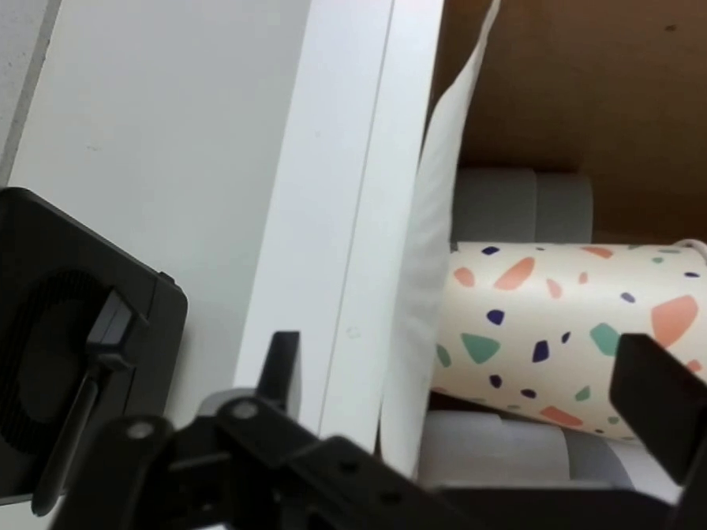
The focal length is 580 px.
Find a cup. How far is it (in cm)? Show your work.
Position in the image: (544, 302)
Opposite edges: (583, 244), (584, 430)
Size in the image = sqrt((584 - 583)^2 + (430 - 244)^2) = 186 px
Physical size: about 6.9 cm
Distance from the camera = focal length * physical size / size in the image = 580 * 6.9 / 186 = 21.5 cm
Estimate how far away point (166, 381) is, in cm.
52.2
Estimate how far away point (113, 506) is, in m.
0.087
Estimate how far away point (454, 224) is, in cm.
35.2
